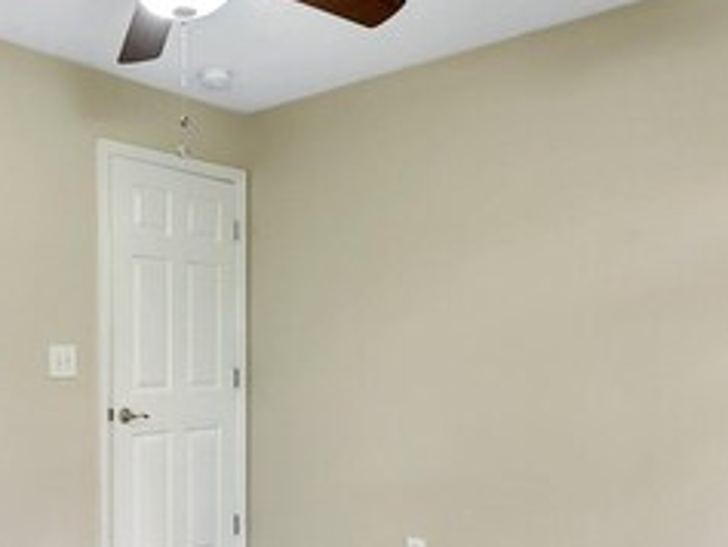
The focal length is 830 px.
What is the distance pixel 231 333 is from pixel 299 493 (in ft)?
2.77

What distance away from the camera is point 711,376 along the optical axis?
305cm

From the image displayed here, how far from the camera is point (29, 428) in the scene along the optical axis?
9.85 ft

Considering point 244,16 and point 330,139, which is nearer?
point 244,16

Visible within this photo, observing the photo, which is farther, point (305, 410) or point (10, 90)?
point (305, 410)

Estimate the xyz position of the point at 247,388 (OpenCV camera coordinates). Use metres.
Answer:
(-0.60, 0.58, 4.11)

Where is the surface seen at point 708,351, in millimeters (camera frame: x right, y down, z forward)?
(1067, 281, 3064)

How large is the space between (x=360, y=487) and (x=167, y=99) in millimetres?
1944

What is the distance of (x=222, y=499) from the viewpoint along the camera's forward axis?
3.92 metres

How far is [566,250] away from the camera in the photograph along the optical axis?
3.35 metres

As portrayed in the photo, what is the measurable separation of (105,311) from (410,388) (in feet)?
4.37

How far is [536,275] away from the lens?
3.41 metres

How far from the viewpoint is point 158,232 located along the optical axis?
3.68 m

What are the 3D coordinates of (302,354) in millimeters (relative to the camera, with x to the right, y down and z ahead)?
(-314, 392, 3966)

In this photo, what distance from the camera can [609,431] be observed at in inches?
126

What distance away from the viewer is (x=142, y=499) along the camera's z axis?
348 cm

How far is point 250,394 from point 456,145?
1.50 m

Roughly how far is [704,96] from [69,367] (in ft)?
7.94

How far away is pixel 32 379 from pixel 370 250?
1585 millimetres

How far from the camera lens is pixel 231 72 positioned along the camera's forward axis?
3.62m

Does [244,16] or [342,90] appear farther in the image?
[342,90]
